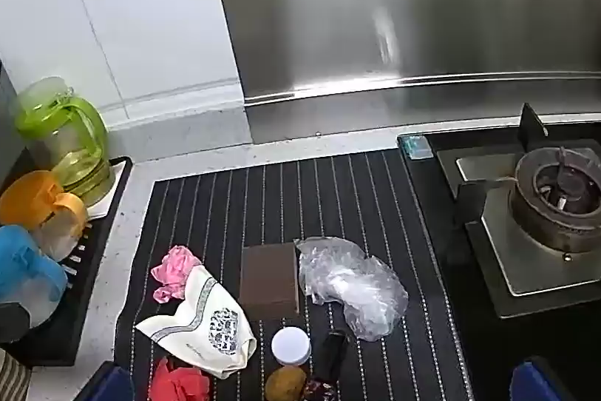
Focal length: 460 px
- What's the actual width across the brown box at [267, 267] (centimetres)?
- Around 5.0 cm, I'd say.
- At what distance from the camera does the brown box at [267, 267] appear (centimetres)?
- Maybe 39.7 cm.
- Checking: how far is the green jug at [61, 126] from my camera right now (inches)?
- That's 17.4 in.
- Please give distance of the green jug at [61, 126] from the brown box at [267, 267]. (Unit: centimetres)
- Looks like 29.0 cm.
